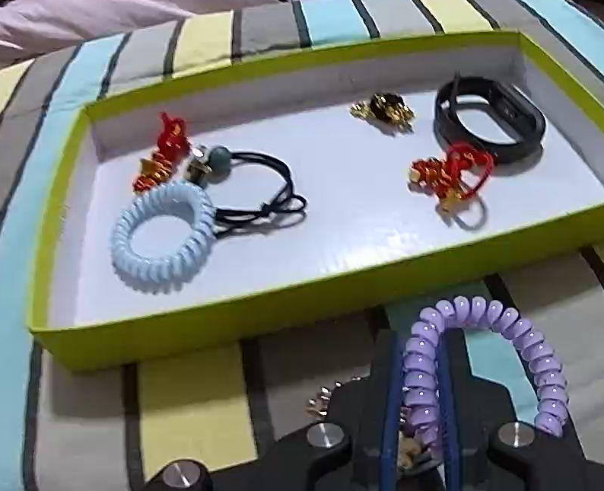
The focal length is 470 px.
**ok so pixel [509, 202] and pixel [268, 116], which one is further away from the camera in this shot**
pixel [268, 116]

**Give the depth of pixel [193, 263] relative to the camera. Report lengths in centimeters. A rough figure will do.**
20

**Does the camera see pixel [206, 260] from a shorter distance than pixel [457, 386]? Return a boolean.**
False

